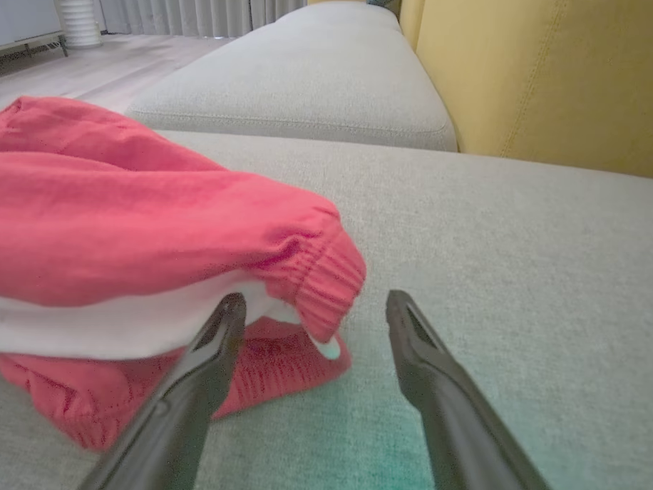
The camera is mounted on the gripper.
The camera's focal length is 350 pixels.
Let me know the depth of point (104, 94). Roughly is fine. It's about 1.78 m away.
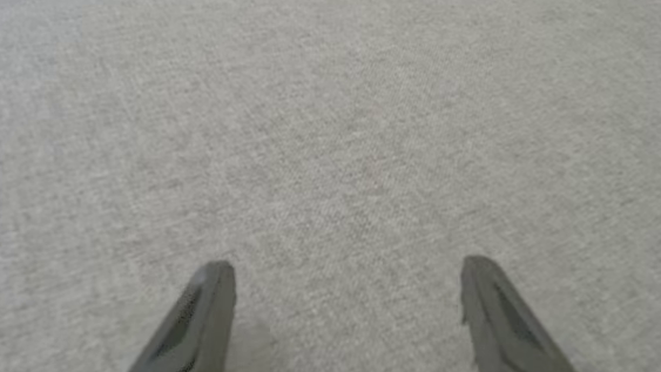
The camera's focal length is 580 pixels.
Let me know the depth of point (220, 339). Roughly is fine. It's about 0.09 m away.
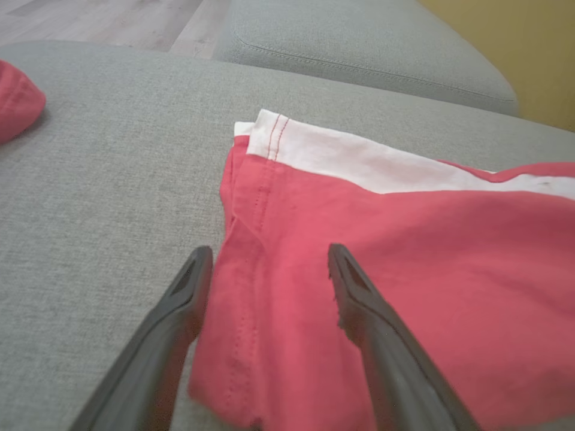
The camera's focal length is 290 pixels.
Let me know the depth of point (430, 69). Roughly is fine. It's about 0.50 m away.
